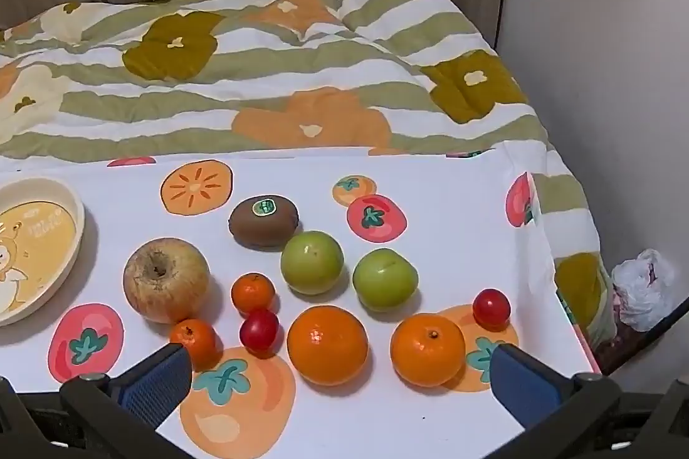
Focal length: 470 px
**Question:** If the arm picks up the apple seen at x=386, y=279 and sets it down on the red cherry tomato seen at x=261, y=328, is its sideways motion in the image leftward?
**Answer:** yes

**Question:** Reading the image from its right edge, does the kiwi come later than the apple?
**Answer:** yes

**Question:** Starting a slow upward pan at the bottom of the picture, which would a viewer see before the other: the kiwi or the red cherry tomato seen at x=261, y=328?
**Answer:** the red cherry tomato

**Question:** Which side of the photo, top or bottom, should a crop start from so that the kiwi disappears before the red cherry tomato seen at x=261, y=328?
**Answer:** top

